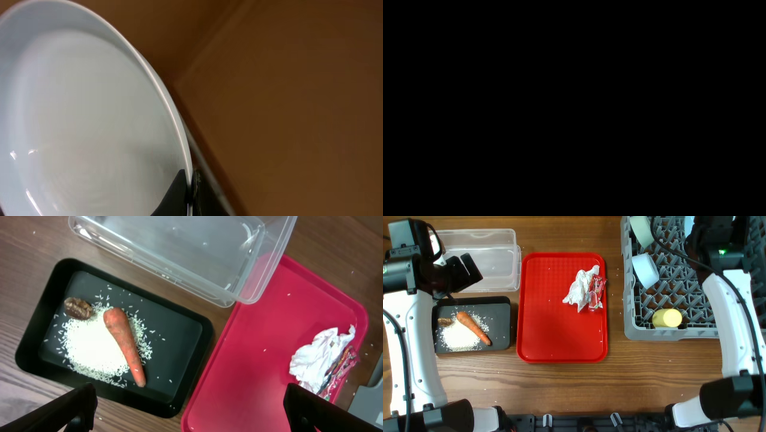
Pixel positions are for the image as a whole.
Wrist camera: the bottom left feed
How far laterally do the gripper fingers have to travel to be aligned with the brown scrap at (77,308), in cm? Left 17.9 centimetres.
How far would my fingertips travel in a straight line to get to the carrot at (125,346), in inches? Approx. 9.8 inches.
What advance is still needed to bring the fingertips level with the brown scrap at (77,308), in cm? Approx. 21.3 centimetres.
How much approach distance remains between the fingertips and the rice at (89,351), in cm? Approx. 20.9 centimetres.
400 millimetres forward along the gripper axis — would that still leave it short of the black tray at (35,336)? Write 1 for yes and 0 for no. 0
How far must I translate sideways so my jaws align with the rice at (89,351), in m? Left 0.177 metres.
